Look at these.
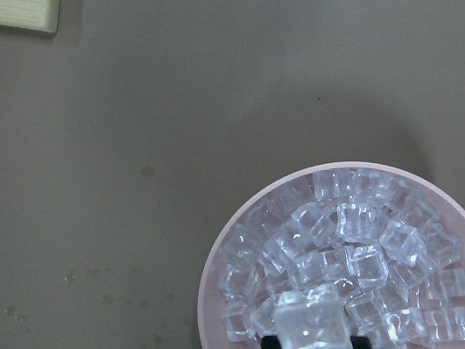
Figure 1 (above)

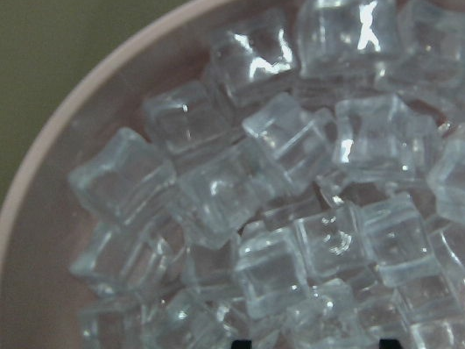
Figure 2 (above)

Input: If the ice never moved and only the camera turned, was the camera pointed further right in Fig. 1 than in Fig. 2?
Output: No.
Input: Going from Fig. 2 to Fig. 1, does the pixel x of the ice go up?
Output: Yes.
